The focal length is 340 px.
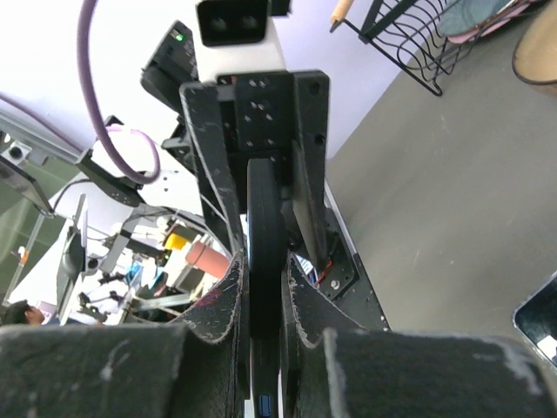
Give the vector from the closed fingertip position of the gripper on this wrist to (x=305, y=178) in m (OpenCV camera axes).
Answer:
(0.020, -0.041, 0.060)

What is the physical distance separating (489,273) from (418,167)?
20.8 cm

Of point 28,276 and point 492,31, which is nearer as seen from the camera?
point 492,31

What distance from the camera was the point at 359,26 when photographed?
0.668 metres

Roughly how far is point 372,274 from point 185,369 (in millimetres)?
450

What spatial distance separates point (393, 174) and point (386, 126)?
131 millimetres

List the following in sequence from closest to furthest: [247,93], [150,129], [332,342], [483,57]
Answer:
[332,342]
[247,93]
[150,129]
[483,57]

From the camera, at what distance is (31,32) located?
2.100 feet

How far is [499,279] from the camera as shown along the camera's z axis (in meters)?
0.309

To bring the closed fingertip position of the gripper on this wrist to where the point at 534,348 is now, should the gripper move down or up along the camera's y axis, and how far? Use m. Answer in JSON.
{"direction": "down", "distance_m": 0.082}

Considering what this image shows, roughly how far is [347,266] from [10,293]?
374.2cm

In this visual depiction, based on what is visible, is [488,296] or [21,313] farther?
[21,313]

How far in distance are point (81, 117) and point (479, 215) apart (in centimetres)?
77.9

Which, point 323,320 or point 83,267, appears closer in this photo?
point 323,320

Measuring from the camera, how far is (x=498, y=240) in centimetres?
32.9

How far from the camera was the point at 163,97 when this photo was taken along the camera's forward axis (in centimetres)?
29.8

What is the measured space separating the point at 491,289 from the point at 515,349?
0.334 m

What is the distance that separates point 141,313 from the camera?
9.675 feet

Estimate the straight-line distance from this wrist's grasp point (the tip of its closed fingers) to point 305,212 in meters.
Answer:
0.069

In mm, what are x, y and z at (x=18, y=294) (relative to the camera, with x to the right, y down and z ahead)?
(-2417, 771, 3136)

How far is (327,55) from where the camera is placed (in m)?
0.694

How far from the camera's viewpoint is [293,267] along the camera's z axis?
12.1 cm

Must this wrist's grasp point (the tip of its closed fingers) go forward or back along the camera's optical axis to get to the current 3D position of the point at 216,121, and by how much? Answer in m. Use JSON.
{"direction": "forward", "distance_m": 0.058}

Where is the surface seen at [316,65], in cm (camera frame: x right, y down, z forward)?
(7.9, -30.3, 70.4)

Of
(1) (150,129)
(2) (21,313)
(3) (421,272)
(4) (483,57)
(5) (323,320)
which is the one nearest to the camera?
(5) (323,320)

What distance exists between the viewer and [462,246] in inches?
14.19

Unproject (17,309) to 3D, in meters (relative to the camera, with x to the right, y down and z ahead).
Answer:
(-1.894, 0.710, 2.450)
